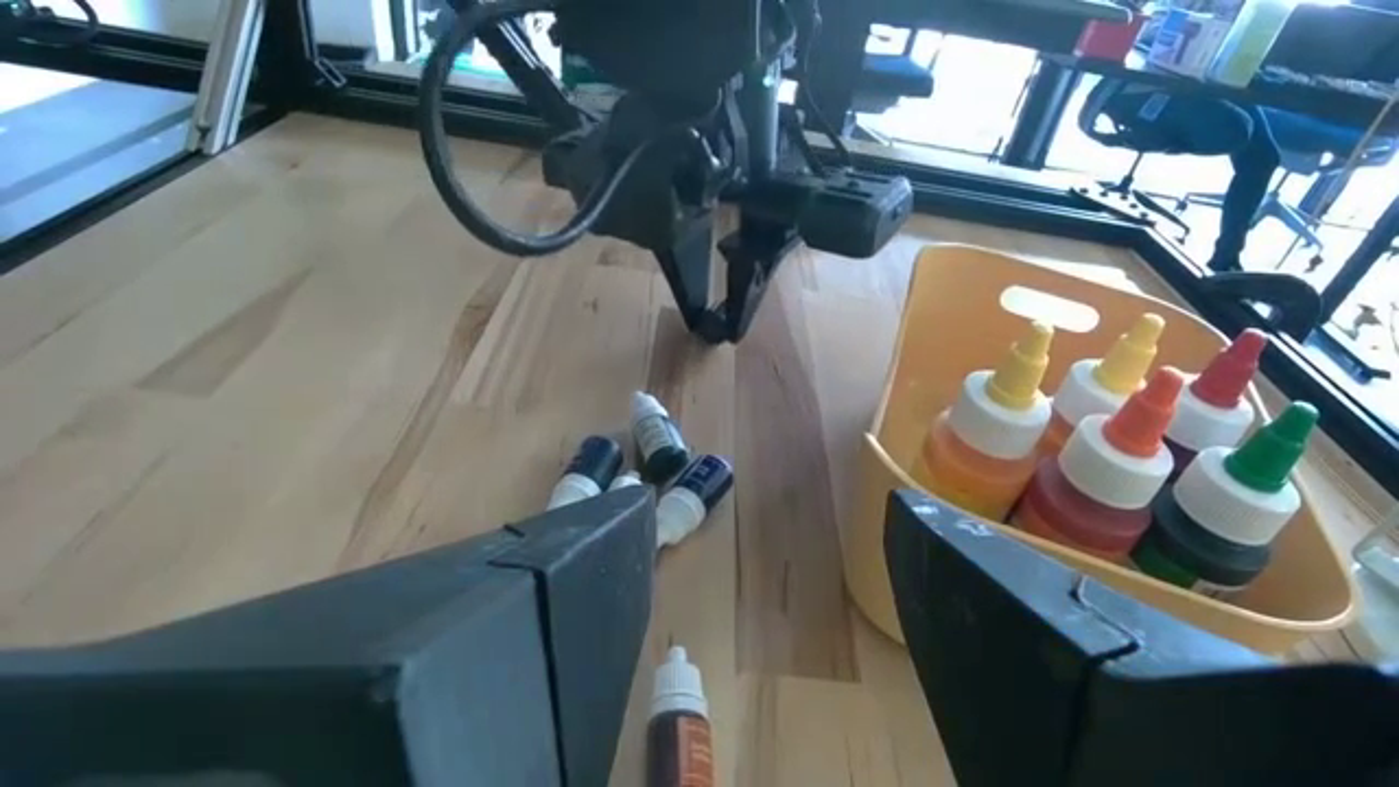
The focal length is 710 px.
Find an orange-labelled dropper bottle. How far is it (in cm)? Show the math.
Pixel: (973, 468)
Endpoints: (960, 391), (1039, 439)
Span in pixels = √((1039 − 960)² + (439 − 391)²) = 92 px
True span ≈ 2.7 cm
Depth = focal length × true span / span in pixels = 710 × 2.7 / 92 = 20.8 cm
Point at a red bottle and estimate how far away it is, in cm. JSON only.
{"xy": [1096, 484], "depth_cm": 20.5}
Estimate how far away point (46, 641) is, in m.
0.21
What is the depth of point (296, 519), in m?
0.26
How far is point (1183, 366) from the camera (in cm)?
33.3
